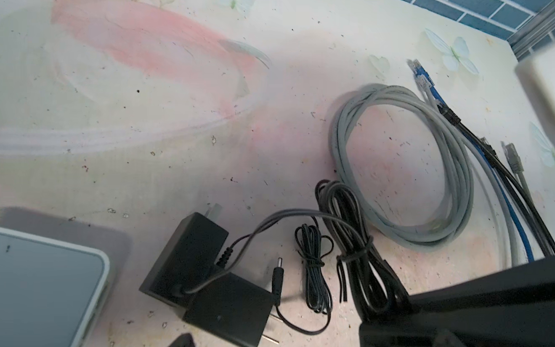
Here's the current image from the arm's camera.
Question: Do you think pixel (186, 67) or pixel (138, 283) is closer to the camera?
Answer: pixel (138, 283)

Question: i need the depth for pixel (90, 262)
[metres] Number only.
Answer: 0.176

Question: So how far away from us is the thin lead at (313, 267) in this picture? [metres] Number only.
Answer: 0.225

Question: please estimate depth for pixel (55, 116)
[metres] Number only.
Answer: 0.227

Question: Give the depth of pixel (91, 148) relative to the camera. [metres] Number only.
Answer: 0.224

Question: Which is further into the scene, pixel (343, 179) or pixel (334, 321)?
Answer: pixel (343, 179)

